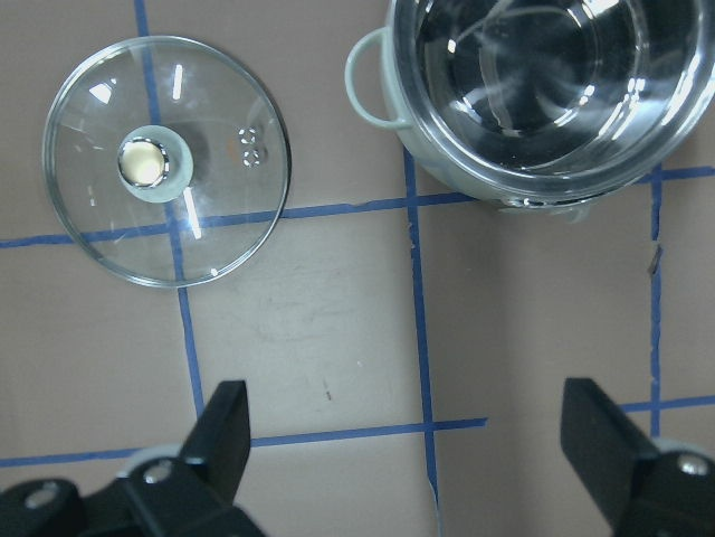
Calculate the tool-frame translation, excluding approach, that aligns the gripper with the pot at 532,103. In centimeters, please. It's 12.5 cm to the right and 11.6 cm up in the gripper's frame.
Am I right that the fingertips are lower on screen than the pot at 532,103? Yes.
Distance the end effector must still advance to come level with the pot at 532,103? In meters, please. Approximately 0.330 m.
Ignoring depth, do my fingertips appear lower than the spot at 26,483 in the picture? No.
